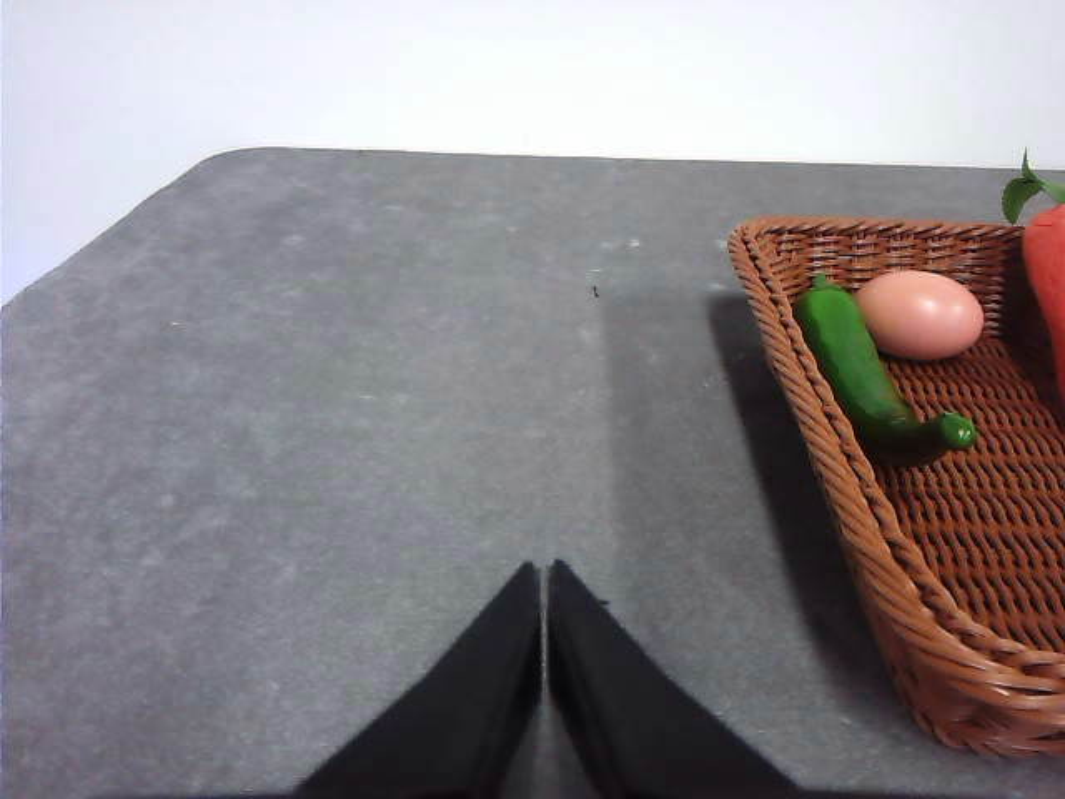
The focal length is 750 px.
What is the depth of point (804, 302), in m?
0.387
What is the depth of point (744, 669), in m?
0.248
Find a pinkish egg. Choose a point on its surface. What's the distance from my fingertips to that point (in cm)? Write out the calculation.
Where the fingertips would meet: at (551, 582), depth ≈ 12.3 cm
Pinkish egg: at (919, 315), depth ≈ 37.3 cm
Ahead = object depth - fingertip depth = 37.3 - 12.3 = 25.0 cm
Right of the fingertips ≈ 18.3 cm
Down from the fingertips ≈ -7.1 cm
Distance = sqrt(ahead^2 + right^2 + down^2) = sqrt(25.0^2 + 18.3^2 + (-7.1)^2) = 31.8 cm
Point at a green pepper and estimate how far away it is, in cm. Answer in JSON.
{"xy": [866, 375], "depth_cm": 32.3}
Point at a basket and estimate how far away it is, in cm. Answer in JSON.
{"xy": [832, 483], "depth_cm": 22.4}
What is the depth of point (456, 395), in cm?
38.4
